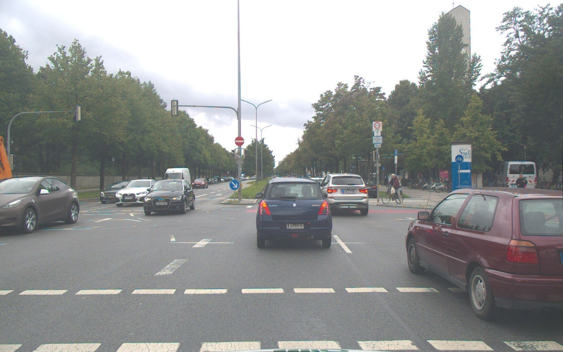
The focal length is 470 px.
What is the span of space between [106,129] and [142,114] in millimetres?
7526

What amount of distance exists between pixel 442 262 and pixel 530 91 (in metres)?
40.1

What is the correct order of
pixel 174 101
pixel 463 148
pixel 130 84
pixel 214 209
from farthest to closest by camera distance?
pixel 130 84 → pixel 463 148 → pixel 174 101 → pixel 214 209

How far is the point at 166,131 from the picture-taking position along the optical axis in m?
67.4

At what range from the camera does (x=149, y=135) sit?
56.8m

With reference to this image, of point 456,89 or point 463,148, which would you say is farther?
point 456,89

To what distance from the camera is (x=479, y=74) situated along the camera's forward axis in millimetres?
60533

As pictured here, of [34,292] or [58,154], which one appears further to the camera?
[58,154]

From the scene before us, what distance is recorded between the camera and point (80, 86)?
39.0 m

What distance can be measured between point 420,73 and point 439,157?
2312 cm

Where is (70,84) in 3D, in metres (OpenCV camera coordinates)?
(-19.02, -7.49, 41.72)

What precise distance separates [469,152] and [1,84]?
37513 mm

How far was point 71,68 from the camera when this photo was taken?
42.7 m

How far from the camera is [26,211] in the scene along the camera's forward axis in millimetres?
13671

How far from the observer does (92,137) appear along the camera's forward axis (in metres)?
41.8

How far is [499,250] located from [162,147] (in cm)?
5624

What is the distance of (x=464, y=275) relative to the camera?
5.78 metres

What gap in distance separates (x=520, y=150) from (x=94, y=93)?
144ft

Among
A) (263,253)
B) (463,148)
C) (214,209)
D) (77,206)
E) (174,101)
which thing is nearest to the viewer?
(263,253)

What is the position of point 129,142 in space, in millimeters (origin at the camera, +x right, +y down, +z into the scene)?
(-15817, -2931, 47685)

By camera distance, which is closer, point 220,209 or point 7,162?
point 7,162

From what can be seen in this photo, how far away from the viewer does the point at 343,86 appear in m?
58.7

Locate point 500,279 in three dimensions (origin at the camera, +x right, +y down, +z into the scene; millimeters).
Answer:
(2158, 1021, 4767)
